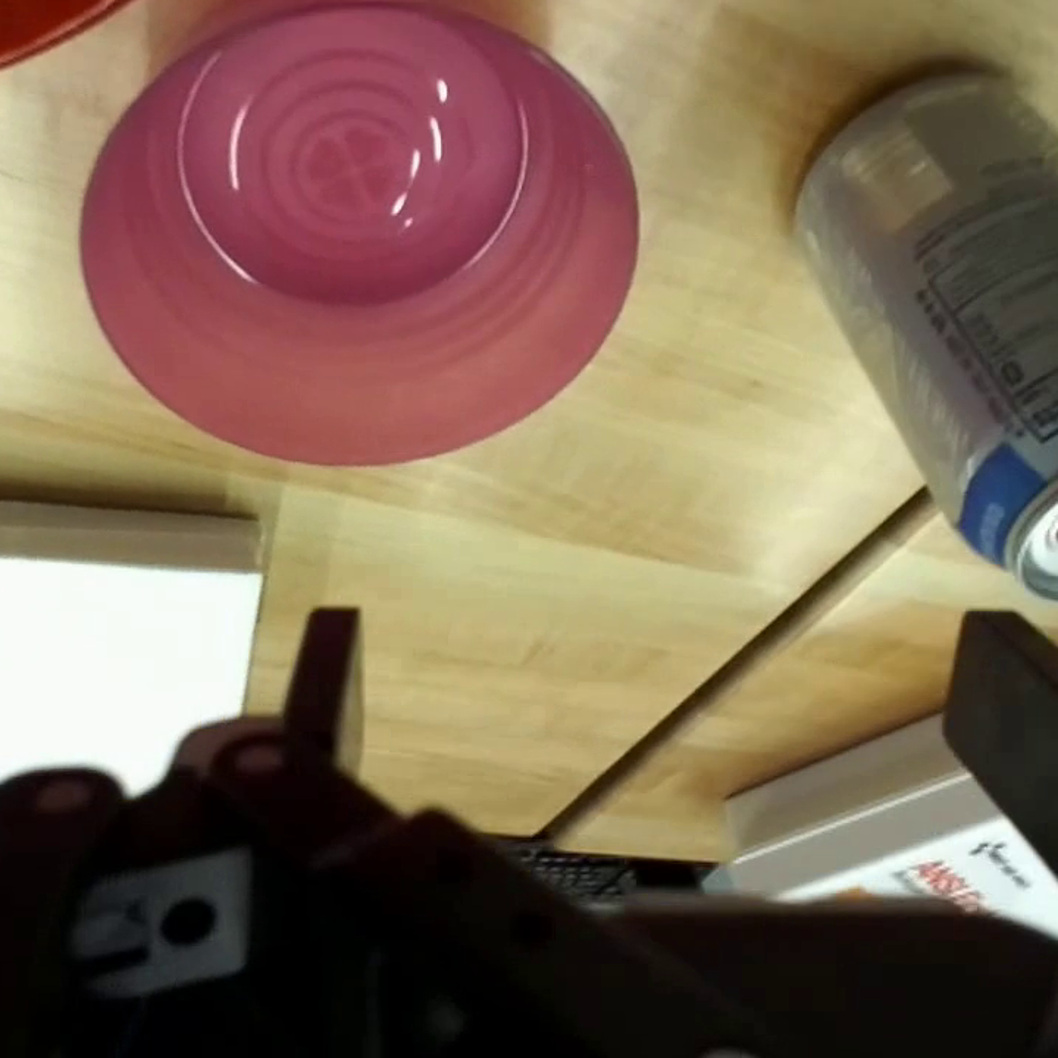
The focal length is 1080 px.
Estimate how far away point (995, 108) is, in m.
0.252
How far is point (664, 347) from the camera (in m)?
0.325
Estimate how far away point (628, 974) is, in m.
0.075
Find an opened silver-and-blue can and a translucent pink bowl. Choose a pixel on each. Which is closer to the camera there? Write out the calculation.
Opened silver-and-blue can: at (1019, 296), depth ~ 21.5 cm
Translucent pink bowl: at (357, 373), depth ~ 28.6 cm
Comparison: 21.5 < 28.6
Closer to the camera: opened silver-and-blue can
